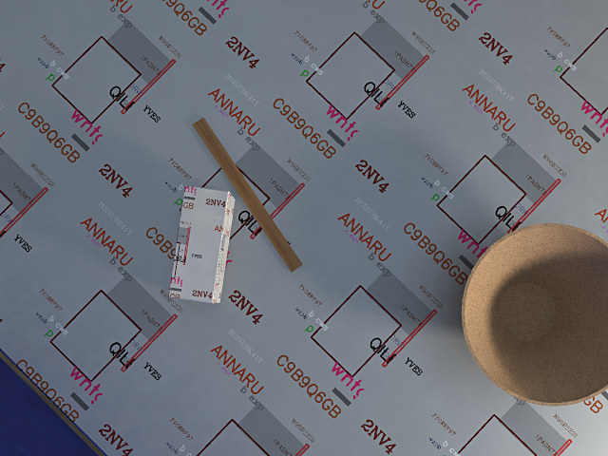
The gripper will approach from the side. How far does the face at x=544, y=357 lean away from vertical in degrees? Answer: 32°
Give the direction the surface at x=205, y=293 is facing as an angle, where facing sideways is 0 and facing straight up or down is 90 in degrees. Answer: 90°
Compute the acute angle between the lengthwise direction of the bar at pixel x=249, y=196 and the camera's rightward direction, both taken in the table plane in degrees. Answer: 56°
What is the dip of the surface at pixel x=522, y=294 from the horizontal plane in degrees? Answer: 0°
